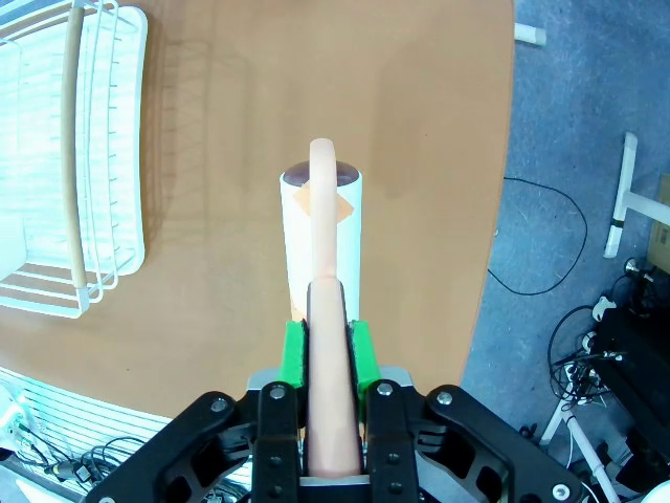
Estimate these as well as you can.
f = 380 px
I need to know: is the point at (52, 343) over 20 cm from the camera?
yes

Distance, the point at (663, 233) to the point at (332, 175) in centimetres?
Straight-line distance, the point at (663, 233) to the point at (332, 175): 165.8 cm.

Quick one: depth of the point at (332, 175) in centimetres?
The depth at the point at (332, 175) is 17.9 cm.

Which of the point at (26, 168) or the point at (507, 392) is the shorter distance from the camera?
Comparing the point at (26, 168) with the point at (507, 392), the nearer to the camera is the point at (26, 168).

Based on this photo, what's the distance between the point at (95, 459) and the point at (316, 385) in centimetres?
The actual distance between the point at (95, 459) and the point at (316, 385) is close to 89.1 cm.

In terms of distance from the camera, does the point at (663, 233) exceed the point at (316, 385)?
yes

